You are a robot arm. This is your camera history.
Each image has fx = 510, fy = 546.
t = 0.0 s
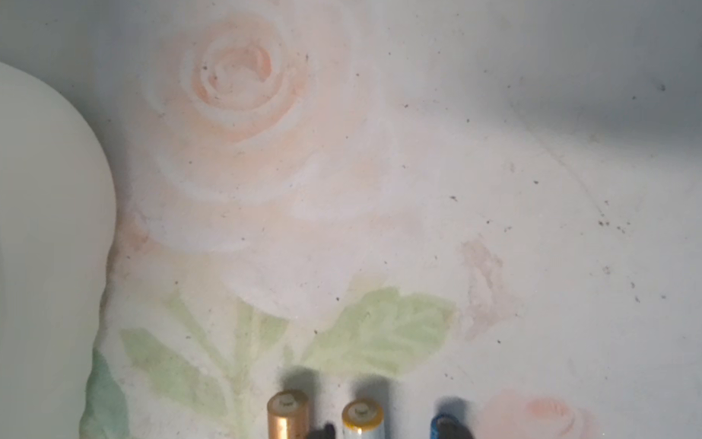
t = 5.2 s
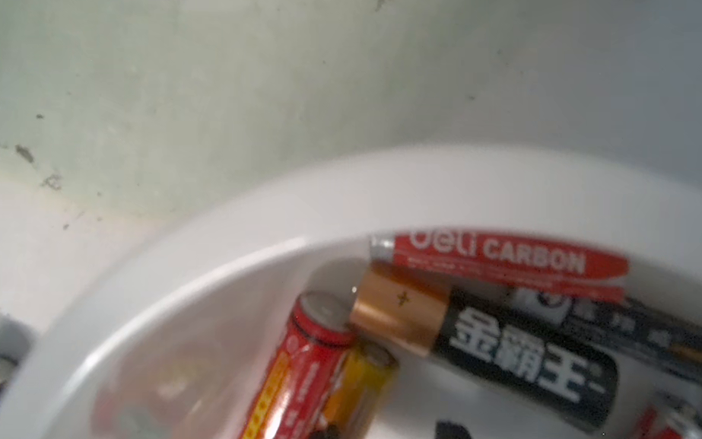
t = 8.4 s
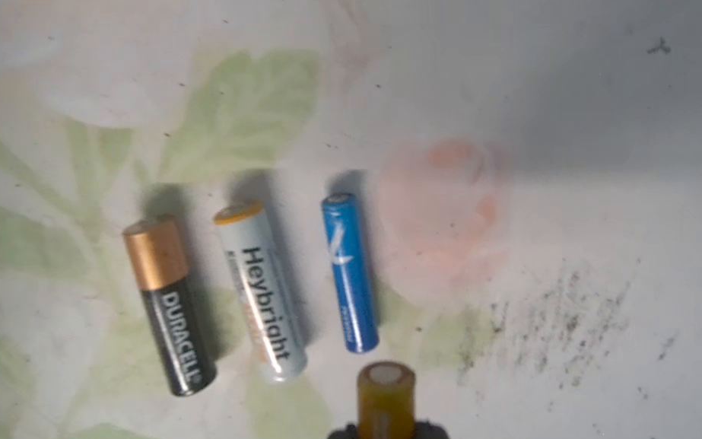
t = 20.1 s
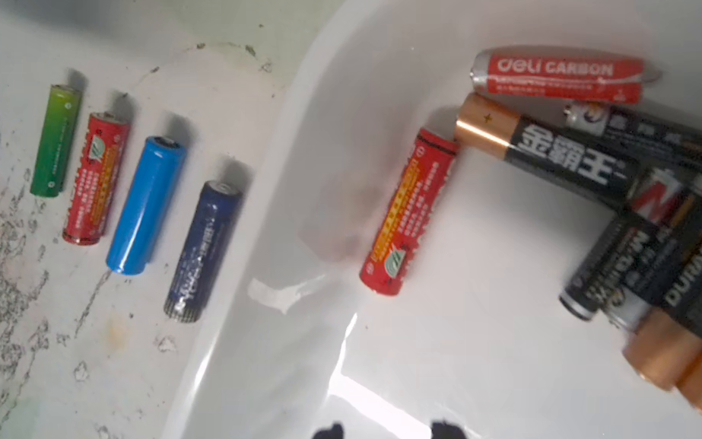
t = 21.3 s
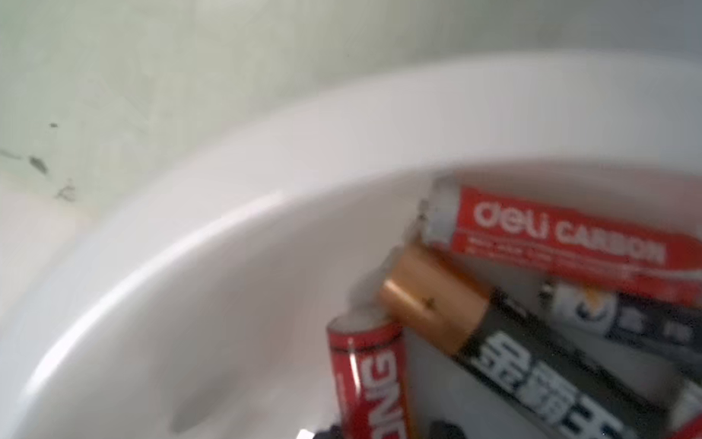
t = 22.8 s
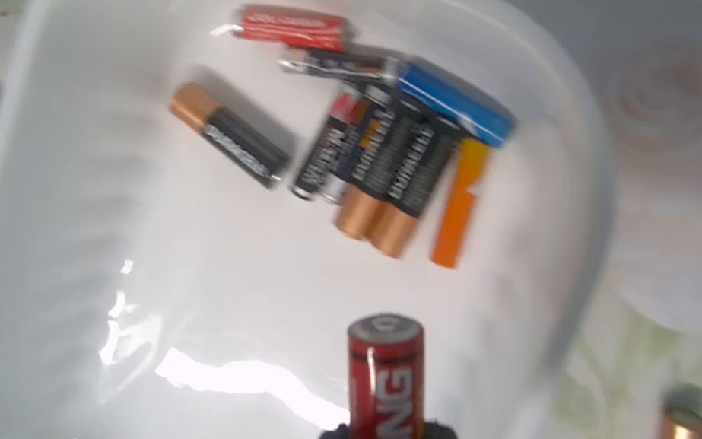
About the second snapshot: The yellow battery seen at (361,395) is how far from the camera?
It's 10.4 centimetres away.

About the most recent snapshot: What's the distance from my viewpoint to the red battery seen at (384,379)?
The depth is 8.6 centimetres.

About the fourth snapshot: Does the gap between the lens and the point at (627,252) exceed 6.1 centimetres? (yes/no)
Yes

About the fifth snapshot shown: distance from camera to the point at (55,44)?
I'd estimate 11.0 centimetres.

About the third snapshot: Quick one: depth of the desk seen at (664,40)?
13.0 centimetres from the camera.

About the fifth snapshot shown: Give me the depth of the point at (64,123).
About 11.3 centimetres.

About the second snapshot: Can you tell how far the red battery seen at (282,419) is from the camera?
10.2 centimetres or so.

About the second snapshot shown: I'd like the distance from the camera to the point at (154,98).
Approximately 11.3 centimetres.

